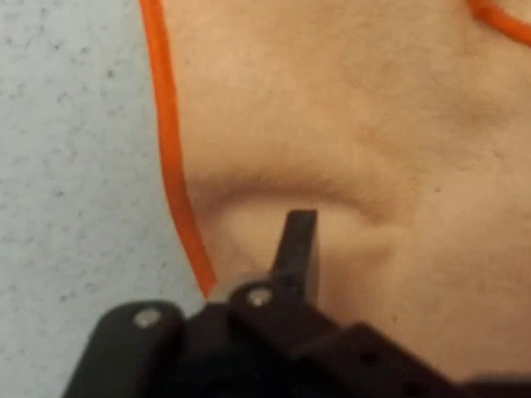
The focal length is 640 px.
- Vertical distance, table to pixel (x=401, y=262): 2.0 cm.
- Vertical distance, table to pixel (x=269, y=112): 1.6 cm.
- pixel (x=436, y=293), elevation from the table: 2.9 cm.
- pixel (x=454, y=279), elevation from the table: 3.0 cm.
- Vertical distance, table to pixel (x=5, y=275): 0.0 cm.
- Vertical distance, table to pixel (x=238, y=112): 2.1 cm.
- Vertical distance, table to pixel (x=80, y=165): 0.0 cm.
